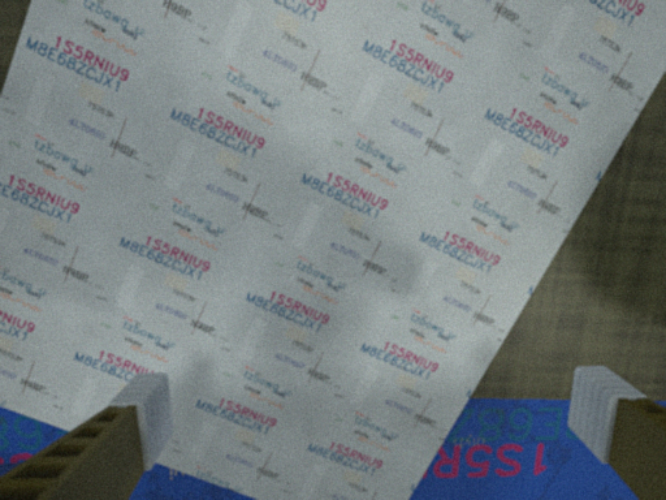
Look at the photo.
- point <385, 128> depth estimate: 5.6 inches
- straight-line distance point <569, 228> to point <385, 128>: 3.3 inches
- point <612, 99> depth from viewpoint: 5.7 inches
